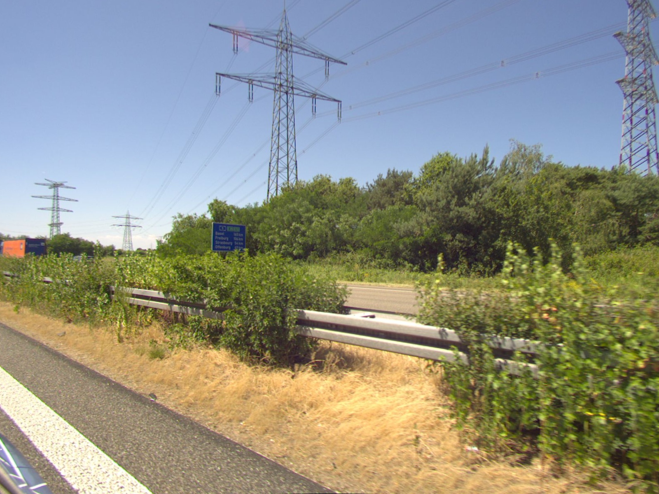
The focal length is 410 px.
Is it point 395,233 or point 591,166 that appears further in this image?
point 591,166

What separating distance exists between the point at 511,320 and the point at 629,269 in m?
16.8

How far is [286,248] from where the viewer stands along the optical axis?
128 feet

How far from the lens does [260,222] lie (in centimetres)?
4418

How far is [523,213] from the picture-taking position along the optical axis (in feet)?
79.6

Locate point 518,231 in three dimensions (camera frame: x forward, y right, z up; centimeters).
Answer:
(2954, 1363, 110)

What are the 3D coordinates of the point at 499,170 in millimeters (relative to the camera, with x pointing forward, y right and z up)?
(29756, 12352, 5412)

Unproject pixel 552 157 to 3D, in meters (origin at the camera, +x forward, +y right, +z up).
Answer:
(33.40, 18.22, 7.11)

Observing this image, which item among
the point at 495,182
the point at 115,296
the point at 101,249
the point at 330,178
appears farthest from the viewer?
the point at 330,178

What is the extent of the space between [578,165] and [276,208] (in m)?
31.2

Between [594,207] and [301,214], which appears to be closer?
[594,207]

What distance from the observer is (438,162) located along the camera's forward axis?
4756 centimetres

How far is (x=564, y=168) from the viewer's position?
4048cm

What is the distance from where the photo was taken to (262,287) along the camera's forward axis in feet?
20.1

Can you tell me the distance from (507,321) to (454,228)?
1994 centimetres

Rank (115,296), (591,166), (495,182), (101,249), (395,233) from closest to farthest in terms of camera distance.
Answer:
1. (115,296)
2. (101,249)
3. (495,182)
4. (395,233)
5. (591,166)

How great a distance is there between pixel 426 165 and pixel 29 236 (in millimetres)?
56339

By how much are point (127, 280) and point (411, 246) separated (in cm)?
2318

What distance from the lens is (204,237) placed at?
4722 cm

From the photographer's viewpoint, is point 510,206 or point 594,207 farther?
point 594,207

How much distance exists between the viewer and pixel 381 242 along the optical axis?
3346cm

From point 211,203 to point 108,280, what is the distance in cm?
4542

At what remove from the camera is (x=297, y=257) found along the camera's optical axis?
4088 cm
